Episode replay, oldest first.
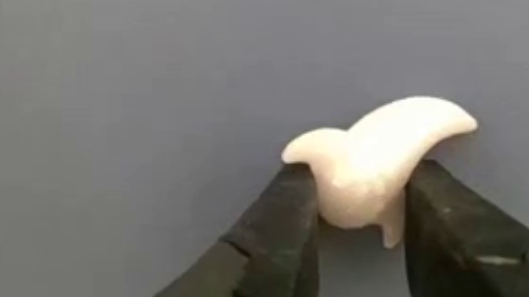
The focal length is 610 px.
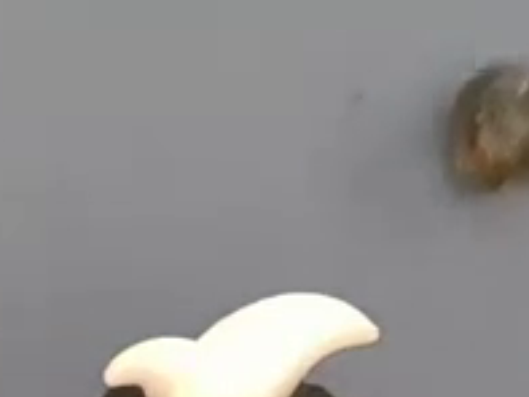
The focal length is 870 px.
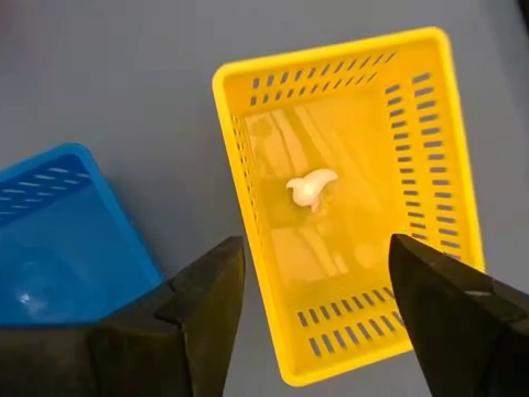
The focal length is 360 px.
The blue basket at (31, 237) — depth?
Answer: 202 mm
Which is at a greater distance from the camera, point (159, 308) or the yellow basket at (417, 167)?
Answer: the yellow basket at (417, 167)
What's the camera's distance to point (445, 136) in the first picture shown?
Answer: 101 mm
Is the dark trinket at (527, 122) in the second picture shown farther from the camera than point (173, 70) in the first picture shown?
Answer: yes
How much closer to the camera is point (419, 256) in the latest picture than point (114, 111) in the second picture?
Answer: 72 mm
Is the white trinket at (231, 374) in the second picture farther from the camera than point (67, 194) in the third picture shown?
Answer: no
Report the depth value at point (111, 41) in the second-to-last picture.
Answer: 160 mm
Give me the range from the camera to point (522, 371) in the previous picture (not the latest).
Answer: 164 mm
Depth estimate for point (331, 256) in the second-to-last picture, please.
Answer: 161 mm
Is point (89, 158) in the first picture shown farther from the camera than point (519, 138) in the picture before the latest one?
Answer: no
